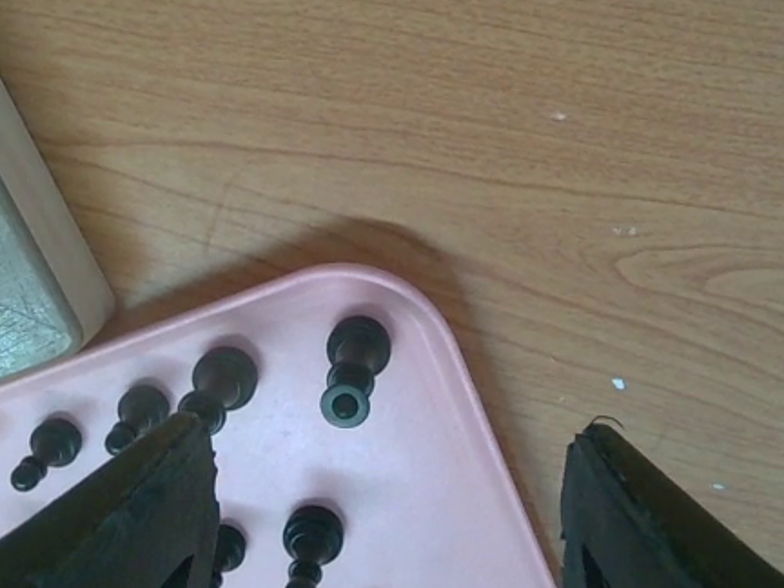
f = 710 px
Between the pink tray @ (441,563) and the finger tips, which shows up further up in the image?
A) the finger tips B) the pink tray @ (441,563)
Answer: A
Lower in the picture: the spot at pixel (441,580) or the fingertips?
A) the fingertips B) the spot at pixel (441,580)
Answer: B
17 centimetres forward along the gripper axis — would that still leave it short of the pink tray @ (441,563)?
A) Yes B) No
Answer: B
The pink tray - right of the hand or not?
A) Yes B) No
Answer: A
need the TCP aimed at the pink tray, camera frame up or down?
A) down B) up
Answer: A
